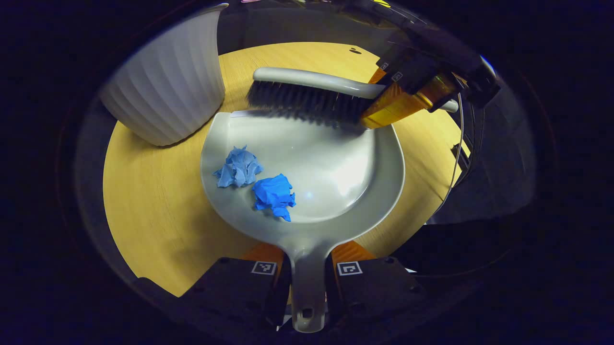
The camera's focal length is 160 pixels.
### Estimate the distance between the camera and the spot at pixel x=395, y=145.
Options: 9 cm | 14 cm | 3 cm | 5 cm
14 cm

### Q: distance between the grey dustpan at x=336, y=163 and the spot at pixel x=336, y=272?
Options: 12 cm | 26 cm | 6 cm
12 cm

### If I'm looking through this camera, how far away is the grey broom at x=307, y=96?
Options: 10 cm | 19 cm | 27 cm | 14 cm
14 cm

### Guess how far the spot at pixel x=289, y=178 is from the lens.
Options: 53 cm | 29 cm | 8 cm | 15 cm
15 cm

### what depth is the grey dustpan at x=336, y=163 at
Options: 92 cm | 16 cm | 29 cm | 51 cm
16 cm

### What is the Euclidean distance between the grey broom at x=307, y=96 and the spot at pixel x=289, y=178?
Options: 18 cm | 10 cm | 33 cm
10 cm

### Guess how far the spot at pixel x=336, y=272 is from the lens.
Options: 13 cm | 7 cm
7 cm

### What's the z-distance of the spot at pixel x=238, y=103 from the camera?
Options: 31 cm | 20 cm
20 cm

